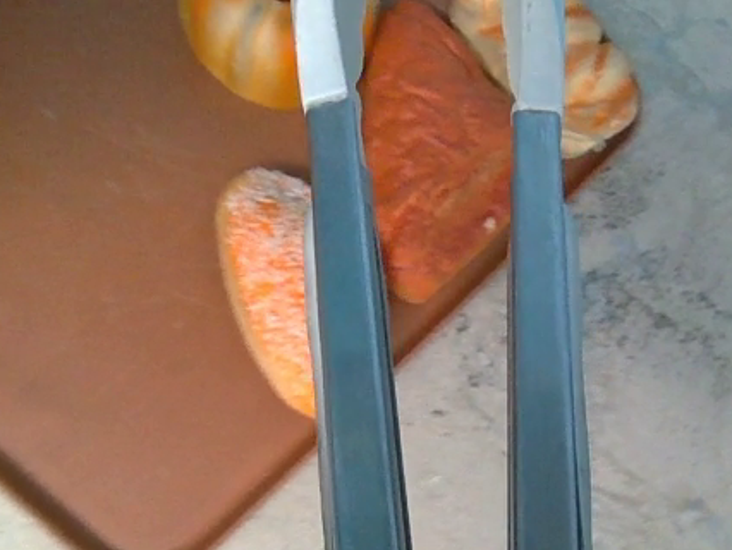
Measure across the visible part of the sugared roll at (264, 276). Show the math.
Physical size ≈ 9.3 cm
Endpoints: (262, 169), (266, 380)
Apparent size = √((266 - 262)² + (380 - 169)²) = 211 px
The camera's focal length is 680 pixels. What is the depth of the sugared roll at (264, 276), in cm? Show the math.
Depth = focal length · physical size / apparent size = 680 · 9.3 / 211 = 30.0 cm
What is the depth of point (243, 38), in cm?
28.6
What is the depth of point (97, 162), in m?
0.30
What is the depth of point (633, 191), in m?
0.40
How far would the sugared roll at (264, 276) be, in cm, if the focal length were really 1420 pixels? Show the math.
Depth = focal length · physical size / apparent size = 1420 · 9.3 / 211 = 62.6 cm
